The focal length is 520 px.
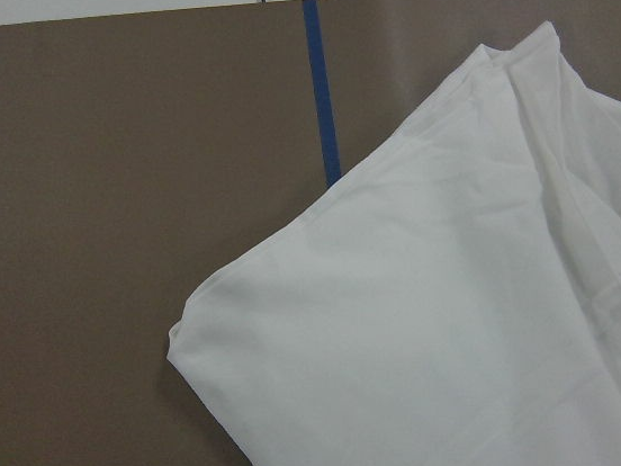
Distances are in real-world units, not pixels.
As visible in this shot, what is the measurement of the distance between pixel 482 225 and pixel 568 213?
2.23 inches

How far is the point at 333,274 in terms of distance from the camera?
0.310 metres

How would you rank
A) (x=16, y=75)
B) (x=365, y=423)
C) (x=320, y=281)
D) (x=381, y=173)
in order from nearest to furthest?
(x=365, y=423) < (x=320, y=281) < (x=381, y=173) < (x=16, y=75)

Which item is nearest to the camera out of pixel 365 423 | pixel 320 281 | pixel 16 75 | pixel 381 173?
pixel 365 423

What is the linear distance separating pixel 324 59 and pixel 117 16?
0.151 meters

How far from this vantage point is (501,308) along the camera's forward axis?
1.011ft

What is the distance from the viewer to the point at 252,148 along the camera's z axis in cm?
34.4

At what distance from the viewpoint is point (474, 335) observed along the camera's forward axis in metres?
0.303

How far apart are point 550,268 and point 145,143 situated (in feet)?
0.879

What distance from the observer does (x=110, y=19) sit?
37.7cm

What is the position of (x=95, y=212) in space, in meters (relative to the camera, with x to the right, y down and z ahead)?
(-0.134, -0.013, 0.330)

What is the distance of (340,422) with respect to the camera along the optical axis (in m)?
0.287

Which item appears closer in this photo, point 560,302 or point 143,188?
point 560,302

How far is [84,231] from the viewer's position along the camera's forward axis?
1.071 feet

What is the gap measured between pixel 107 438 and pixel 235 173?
172 millimetres

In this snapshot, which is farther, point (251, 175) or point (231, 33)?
point (231, 33)

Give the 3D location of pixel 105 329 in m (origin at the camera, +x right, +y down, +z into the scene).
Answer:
(-0.120, 0.056, 0.307)

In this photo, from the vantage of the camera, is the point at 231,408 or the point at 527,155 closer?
the point at 231,408

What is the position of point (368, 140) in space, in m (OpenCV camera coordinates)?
(0.038, -0.061, 0.346)

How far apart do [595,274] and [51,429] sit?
0.329 metres

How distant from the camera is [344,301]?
30.8cm

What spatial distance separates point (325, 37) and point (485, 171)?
145mm

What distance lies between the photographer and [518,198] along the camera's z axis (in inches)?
13.05
